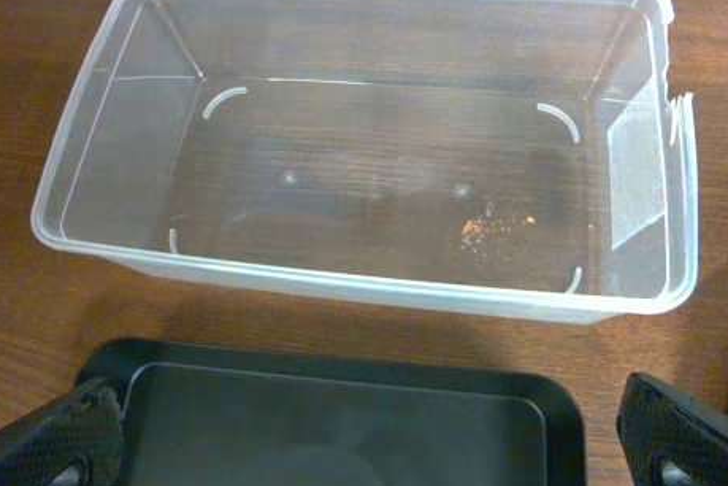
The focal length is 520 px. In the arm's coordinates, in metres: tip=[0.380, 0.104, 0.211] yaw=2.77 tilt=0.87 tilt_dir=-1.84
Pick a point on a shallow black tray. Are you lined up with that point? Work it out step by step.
Shallow black tray: pixel (257, 428)
Going straight down, the gripper lands at: (416, 430)
Gap right in the picture ≈ -0.092 m
Gap up in the picture ≈ 0.000 m
Picture right, in the arm's axes = (cos(yaw), sin(yaw)) = (cos(2.77), sin(2.77)) = (-0.932, 0.363)
Picture up, in the arm's axes = (-sin(yaw), cos(yaw)) = (-0.363, -0.932)
Move = gap right · picture right + gap up · picture up = -0.092 · (-0.932, 0.363) + 0.000 · (-0.363, -0.932) = (0.086, -0.033) m
Target = tip + move = (0.380, 0.104) + (0.086, -0.033) = (0.466, 0.071) m
Length of the move = √(0.086² + (-0.033)²) = 0.092 m
Lined up (within 0.02 m)? 0.092 ≥ 0.02, so no
